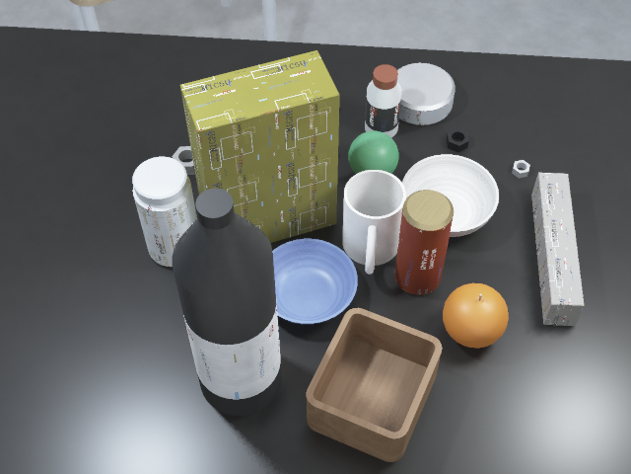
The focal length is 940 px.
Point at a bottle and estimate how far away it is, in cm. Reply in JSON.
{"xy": [230, 306], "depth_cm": 80.0}
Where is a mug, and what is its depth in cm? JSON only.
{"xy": [372, 230], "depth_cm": 101.7}
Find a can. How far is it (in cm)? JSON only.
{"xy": [425, 94], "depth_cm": 119.5}
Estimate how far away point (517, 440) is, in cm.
96.4
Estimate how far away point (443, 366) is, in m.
1.013
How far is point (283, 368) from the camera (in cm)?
101.2
